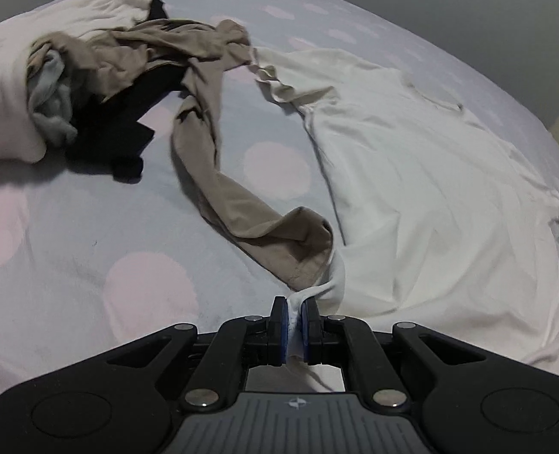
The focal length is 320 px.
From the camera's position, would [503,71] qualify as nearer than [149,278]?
No

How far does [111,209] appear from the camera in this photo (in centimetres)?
22.2

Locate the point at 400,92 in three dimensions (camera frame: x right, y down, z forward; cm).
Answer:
(21.6, -24.4, 50.8)

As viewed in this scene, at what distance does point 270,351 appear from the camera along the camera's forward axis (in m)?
0.094

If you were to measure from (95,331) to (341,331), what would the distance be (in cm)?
15.9

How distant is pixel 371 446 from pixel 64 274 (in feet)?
0.706

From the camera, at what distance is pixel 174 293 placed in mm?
204

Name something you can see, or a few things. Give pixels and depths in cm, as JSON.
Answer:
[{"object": "spotted bed", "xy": [80, 242], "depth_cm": 19.9}, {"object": "white T-shirt", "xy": [423, 181], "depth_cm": 35.4}]

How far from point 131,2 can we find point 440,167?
0.535 m

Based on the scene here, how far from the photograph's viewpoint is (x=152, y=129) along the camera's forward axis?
0.279 meters

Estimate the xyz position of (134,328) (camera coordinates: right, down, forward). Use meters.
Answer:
(-0.093, 0.064, 0.181)

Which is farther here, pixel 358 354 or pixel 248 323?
pixel 248 323

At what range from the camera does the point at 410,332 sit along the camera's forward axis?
0.088m

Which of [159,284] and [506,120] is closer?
[159,284]

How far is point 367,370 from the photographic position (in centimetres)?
6.8

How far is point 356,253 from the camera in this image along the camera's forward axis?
243 mm

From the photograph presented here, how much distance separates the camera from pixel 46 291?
17.1 cm

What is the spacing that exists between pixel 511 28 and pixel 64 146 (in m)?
1.986
